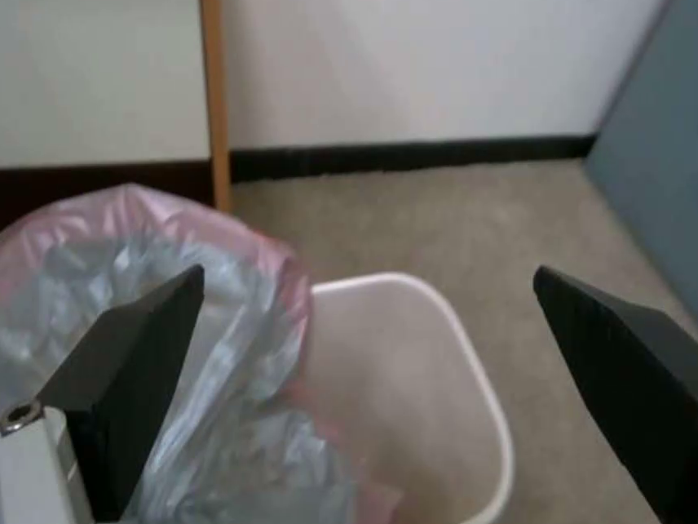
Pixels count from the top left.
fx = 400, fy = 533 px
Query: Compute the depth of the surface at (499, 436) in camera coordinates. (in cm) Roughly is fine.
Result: about 22 cm
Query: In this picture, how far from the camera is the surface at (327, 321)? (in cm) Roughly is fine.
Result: about 28 cm
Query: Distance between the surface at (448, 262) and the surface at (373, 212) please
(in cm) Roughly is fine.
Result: about 16 cm
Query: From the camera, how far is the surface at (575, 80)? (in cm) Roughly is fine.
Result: about 83 cm
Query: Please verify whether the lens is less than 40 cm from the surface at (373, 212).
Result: nope
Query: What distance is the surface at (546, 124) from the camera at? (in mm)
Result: about 877 mm
